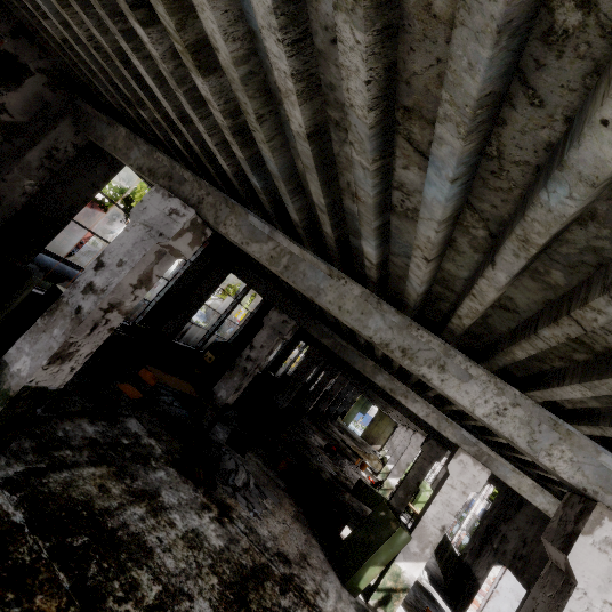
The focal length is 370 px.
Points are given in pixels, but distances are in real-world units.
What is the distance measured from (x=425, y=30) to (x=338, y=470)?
63.6 feet

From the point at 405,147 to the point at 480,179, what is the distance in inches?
18.5

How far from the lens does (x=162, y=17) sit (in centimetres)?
235

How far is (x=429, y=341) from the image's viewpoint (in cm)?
375

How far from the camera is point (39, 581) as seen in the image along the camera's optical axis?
12.8 ft

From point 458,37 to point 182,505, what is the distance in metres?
7.59

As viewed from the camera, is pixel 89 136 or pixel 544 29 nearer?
pixel 544 29

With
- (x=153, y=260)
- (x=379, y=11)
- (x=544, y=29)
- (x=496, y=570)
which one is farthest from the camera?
(x=496, y=570)

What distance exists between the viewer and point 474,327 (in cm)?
376

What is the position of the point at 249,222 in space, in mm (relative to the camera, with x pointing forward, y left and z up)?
(4620, 713, 1080)

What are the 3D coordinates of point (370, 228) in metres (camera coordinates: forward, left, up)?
(2.99, -0.54, 0.65)

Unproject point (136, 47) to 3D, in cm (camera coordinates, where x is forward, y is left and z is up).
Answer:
(320, 151, 232)

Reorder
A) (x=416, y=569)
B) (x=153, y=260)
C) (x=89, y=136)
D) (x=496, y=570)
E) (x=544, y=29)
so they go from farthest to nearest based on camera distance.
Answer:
(x=496, y=570), (x=416, y=569), (x=89, y=136), (x=153, y=260), (x=544, y=29)

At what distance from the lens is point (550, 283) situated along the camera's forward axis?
226 cm

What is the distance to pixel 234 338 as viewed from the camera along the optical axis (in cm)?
1606

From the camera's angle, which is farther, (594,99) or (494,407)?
(494,407)

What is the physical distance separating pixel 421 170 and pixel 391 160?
22 cm

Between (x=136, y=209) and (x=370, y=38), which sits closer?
(x=370, y=38)

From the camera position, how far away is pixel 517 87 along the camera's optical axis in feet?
4.41

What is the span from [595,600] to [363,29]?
170 inches

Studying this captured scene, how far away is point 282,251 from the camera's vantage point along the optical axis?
14.6ft

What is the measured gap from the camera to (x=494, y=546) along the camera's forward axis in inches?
488

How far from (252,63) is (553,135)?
1.85 metres
